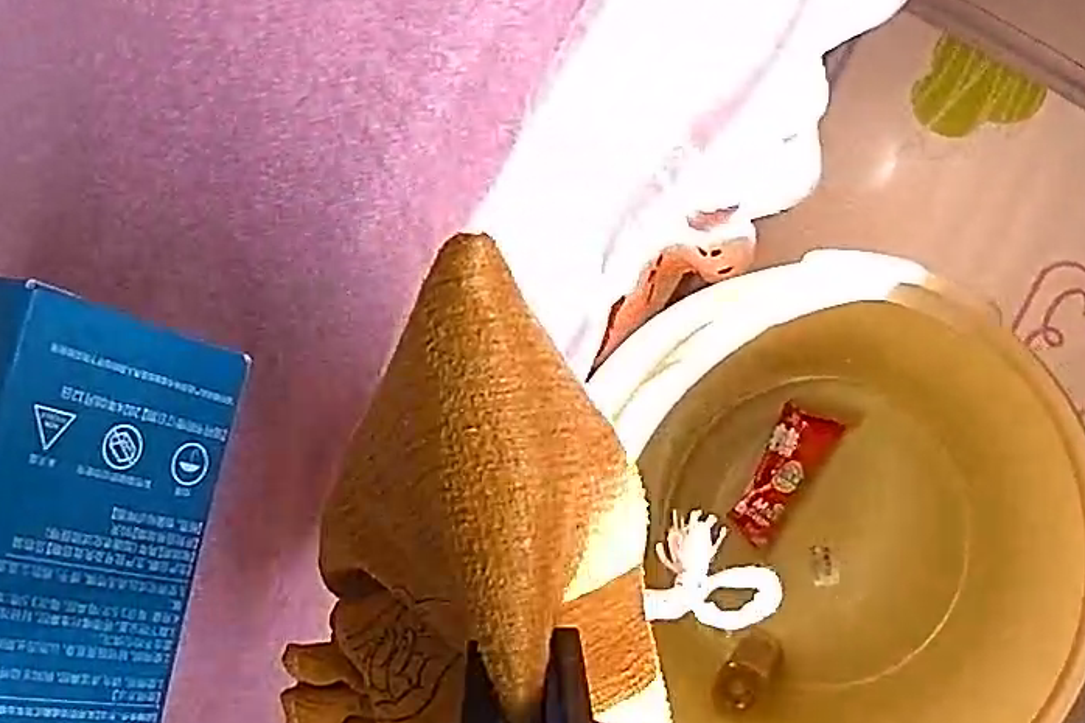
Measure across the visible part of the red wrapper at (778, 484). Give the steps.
Actual size ≈ 10.5 cm
Opposite edges: (748, 541), (817, 415)
Apparent size = √((817 - 748)² + (541 - 415)²) = 144 px
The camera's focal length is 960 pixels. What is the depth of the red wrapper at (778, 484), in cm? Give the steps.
Distance = focal length · actual size / apparent size = 960 · 10.5 / 144 = 70.0 cm
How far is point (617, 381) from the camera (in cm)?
46.2
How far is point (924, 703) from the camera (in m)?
0.556
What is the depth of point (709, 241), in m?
0.529
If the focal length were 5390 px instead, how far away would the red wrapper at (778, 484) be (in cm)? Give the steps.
Distance = focal length · actual size / apparent size = 5390 · 10.5 / 144 = 393.0 cm
